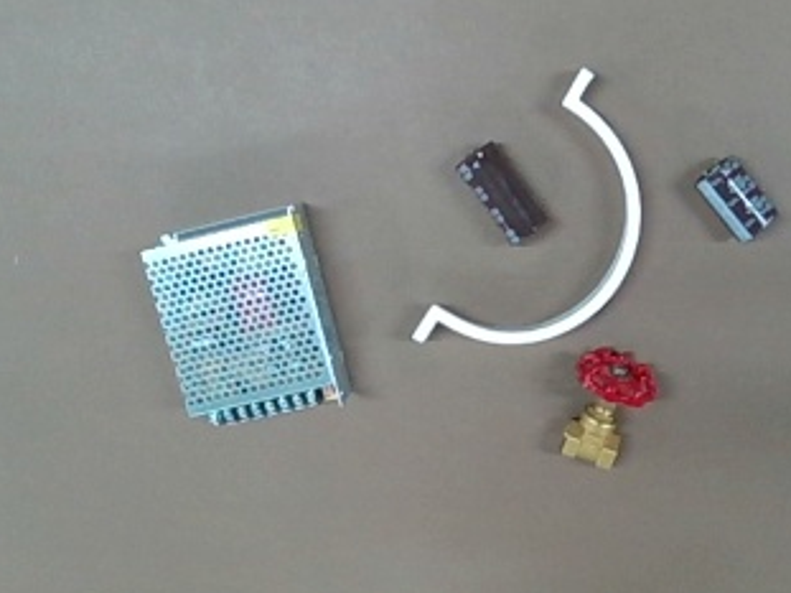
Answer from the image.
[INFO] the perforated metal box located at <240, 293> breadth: 105 mm
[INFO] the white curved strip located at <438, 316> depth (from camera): 622 mm
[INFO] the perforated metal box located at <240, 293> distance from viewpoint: 614 mm
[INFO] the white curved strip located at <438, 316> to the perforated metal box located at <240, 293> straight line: 124 mm
